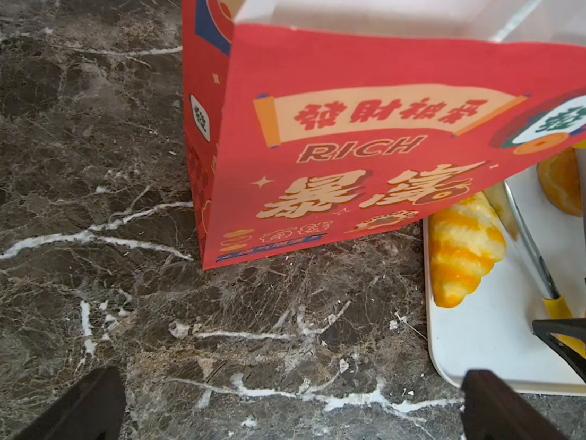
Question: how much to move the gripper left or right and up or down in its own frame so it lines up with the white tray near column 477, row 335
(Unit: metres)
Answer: 0.193 to the right, 0.211 down

